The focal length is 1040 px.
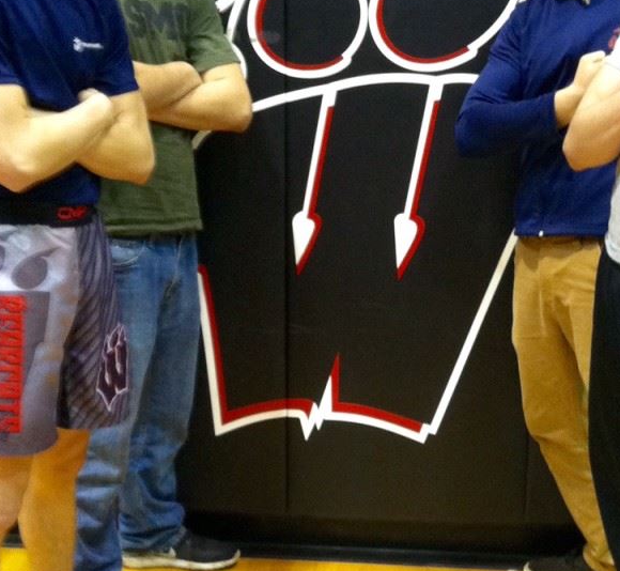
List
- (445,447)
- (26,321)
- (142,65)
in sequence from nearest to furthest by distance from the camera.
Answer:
(26,321)
(142,65)
(445,447)

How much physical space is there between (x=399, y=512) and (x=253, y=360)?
0.54 metres

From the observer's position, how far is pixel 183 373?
8.21ft

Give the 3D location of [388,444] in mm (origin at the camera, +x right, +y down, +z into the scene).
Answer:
(198, 397, 2645)

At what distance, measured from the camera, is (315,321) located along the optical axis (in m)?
2.59

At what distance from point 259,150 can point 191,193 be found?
214mm

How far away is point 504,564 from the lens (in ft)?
8.84

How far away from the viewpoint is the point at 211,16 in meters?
2.36

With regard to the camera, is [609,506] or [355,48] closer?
[609,506]

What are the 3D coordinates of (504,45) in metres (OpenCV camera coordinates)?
(0.43, -0.53, 2.28)

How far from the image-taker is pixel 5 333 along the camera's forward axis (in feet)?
5.87

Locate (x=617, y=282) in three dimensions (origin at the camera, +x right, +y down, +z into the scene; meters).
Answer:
(0.52, 0.00, 1.75)

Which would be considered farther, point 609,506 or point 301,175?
point 301,175

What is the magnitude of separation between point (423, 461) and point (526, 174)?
79cm

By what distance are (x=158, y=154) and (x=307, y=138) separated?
37 cm

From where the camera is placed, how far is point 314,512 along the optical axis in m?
2.71

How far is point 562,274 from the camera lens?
2263 mm

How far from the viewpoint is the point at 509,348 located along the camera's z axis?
2.55 metres

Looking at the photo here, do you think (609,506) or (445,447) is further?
(445,447)

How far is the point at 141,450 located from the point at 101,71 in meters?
1.04

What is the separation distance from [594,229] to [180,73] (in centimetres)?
96

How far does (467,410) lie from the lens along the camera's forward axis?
8.53 feet

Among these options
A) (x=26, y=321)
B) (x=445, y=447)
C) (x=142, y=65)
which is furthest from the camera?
(x=445, y=447)
